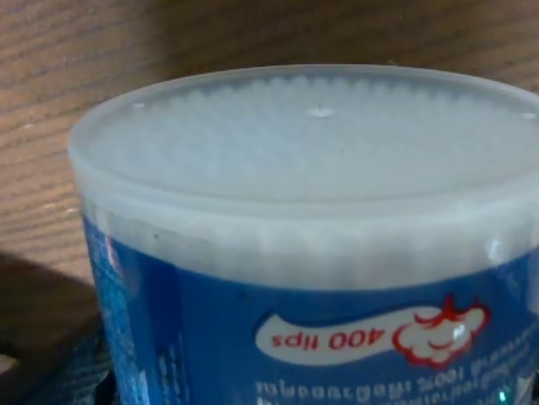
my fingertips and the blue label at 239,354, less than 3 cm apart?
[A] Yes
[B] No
[B]
